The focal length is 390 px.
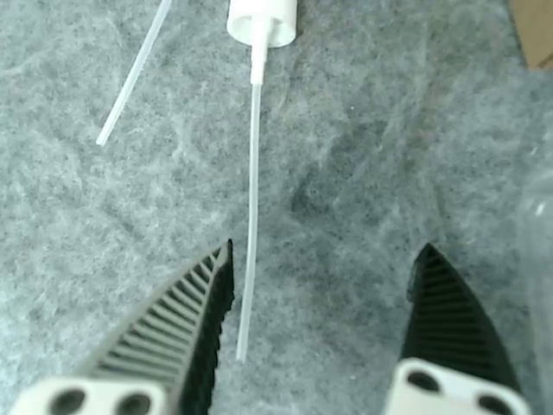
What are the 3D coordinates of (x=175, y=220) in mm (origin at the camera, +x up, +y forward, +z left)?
(-3, 137, 35)

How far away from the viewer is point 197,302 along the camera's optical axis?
99 mm

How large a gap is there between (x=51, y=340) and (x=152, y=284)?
0.150 ft

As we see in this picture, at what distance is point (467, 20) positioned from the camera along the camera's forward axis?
12.4 cm

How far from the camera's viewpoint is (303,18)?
132 millimetres

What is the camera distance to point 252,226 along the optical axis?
0.434ft

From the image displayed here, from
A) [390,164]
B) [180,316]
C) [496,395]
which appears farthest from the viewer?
[390,164]

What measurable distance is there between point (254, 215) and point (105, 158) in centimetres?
5.9

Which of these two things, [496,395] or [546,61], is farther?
[546,61]

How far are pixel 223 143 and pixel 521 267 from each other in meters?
0.103

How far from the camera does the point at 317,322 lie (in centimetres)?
12.9

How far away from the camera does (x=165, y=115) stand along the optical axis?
139mm

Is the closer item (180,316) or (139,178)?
(180,316)

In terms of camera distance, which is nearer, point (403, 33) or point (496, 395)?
point (496, 395)

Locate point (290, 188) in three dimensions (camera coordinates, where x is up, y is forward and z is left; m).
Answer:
(0.007, 0.131, -0.005)

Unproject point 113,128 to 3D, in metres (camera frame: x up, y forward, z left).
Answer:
(0.030, 0.142, 0.059)

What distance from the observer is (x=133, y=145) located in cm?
14.0

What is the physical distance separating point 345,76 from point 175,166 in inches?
2.58

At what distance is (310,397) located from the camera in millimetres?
130

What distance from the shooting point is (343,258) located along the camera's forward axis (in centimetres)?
12.8

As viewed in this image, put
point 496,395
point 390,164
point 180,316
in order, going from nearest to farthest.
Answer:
point 496,395 < point 180,316 < point 390,164

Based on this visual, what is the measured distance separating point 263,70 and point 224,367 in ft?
0.329

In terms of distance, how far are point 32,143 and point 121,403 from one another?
117 millimetres
